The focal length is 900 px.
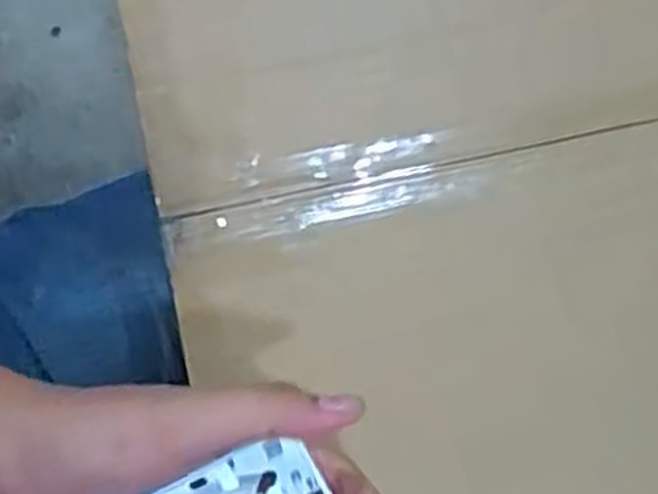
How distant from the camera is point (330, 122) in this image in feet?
1.678

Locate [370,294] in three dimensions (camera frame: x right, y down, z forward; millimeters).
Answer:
(23, 26, 491)

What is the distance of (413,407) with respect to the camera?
49.3 cm

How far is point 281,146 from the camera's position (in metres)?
0.506

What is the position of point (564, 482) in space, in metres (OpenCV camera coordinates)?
(0.135, 0.135, 0.499)

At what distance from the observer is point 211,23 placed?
0.531 metres

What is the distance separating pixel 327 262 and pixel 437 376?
0.088m

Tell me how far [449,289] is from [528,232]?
5.5cm

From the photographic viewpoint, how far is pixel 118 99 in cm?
135.6

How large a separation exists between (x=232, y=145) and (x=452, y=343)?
0.537 feet

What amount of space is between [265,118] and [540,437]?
0.778 feet

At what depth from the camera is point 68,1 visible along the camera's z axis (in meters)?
1.370

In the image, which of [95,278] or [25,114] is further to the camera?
[25,114]

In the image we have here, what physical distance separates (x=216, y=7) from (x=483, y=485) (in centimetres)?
31.1

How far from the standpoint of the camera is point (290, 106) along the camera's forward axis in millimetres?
514

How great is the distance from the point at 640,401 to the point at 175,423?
0.294m

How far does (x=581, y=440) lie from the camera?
501 millimetres

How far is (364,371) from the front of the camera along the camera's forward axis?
49.3 centimetres

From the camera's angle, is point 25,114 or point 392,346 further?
point 25,114

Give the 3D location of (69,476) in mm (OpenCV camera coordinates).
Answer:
(-89, 79, 312)
